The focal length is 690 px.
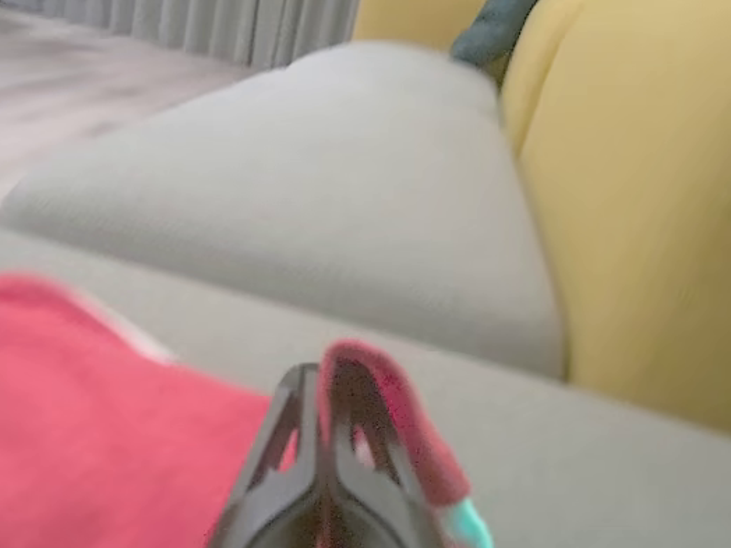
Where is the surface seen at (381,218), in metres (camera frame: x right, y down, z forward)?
(0.015, -0.055, 0.697)

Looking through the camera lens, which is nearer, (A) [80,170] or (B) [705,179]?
(B) [705,179]

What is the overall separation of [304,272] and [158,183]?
0.180 m

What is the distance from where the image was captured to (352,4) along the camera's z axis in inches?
145.88

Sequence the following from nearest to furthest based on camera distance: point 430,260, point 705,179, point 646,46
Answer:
point 705,179 → point 430,260 → point 646,46

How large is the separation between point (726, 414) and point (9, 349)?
0.517 meters

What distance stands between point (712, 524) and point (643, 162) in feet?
1.322

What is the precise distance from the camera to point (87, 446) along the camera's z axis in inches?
6.69

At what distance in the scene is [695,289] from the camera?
0.528m

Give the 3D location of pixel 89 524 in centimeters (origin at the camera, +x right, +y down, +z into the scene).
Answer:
(-6.4, 5.8, 15.2)

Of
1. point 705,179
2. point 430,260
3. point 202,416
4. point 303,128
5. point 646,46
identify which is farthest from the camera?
point 303,128

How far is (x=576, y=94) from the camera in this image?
3.698ft

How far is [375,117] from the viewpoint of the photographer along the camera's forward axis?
113.8 centimetres

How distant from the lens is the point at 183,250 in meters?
0.607

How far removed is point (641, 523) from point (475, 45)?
7.347ft

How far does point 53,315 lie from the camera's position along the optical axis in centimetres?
22.2

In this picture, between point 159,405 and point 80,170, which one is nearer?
point 159,405

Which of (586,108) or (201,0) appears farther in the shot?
(201,0)

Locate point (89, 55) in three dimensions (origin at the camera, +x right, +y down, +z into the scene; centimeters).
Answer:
(-125.0, -99.1, 311.3)

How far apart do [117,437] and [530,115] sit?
1576 millimetres

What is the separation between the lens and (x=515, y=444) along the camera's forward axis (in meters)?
0.341

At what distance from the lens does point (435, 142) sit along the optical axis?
1082mm

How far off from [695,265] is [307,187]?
367 millimetres
